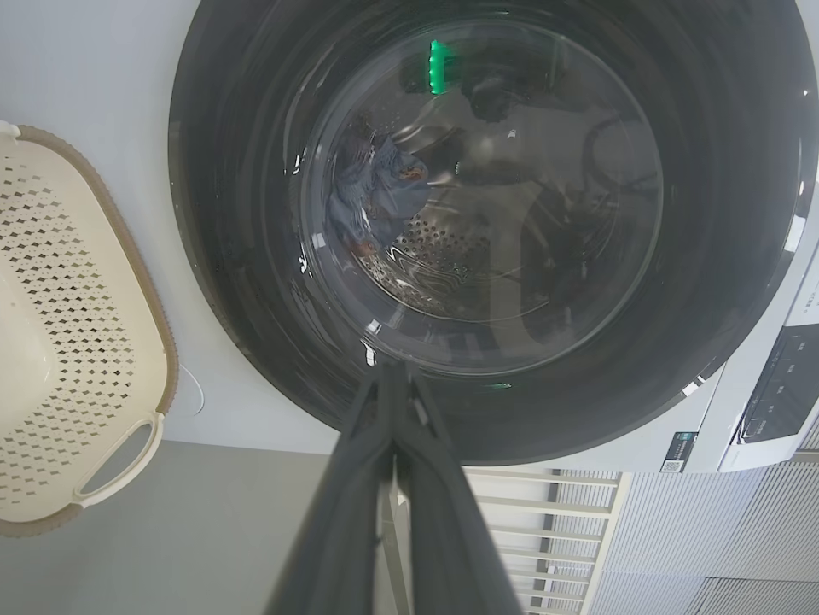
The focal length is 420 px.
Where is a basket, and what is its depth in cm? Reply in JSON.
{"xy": [141, 282], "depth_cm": 40.5}
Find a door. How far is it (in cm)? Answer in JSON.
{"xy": [712, 257], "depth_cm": 28.7}
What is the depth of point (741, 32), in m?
0.23
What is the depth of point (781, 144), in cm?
24.5
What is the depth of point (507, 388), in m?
0.38
